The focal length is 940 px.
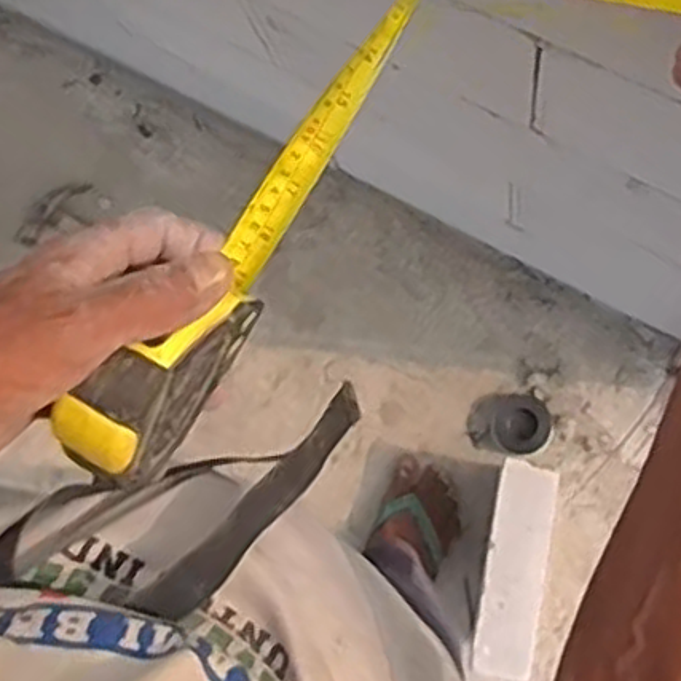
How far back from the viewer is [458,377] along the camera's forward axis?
1.478 metres

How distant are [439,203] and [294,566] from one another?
3.510 ft

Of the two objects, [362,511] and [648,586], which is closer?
[648,586]

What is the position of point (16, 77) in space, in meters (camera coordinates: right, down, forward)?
(-0.548, -0.452, 1.645)

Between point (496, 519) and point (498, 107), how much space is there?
22.97 inches

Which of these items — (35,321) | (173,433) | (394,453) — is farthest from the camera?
(394,453)

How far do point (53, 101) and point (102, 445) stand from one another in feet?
4.454

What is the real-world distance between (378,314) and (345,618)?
1054 mm

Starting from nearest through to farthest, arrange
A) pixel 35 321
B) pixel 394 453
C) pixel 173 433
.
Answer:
1. pixel 35 321
2. pixel 173 433
3. pixel 394 453

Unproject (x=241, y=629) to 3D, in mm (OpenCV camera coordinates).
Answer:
(-41, 125, 455)

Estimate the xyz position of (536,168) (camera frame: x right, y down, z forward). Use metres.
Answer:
(0.301, -0.263, 1.409)

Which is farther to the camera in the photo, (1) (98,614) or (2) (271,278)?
(2) (271,278)

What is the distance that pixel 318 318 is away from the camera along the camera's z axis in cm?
152.5

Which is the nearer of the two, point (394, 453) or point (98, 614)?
point (98, 614)

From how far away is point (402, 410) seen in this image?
148.2 centimetres

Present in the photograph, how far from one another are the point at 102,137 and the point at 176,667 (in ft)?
4.521

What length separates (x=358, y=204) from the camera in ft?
4.978

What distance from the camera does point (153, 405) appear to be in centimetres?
41.4

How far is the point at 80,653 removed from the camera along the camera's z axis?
0.376 metres

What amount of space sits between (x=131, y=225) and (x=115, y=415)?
0.090 m

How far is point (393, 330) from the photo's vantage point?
1.506m

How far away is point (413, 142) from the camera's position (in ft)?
4.725

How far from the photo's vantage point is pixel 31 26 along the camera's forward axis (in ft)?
5.351
